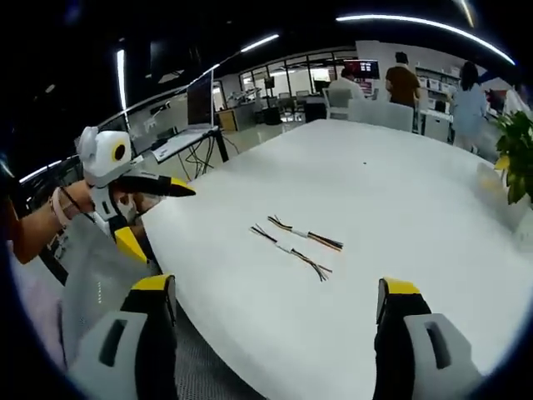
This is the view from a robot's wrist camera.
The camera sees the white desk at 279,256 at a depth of 11.4 inches.
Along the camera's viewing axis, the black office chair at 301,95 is 176.8 inches out.
